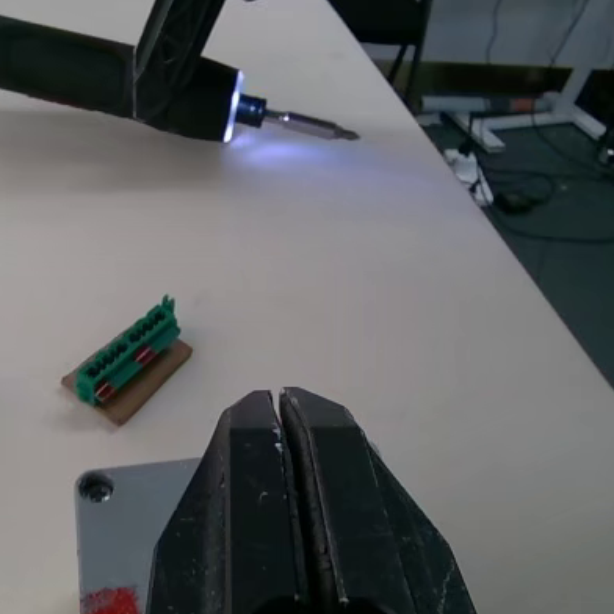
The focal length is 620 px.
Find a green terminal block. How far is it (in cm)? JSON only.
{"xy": [152, 334], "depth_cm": 20.9}
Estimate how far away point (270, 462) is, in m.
0.071
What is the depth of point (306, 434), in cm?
7.6
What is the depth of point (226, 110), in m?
0.276
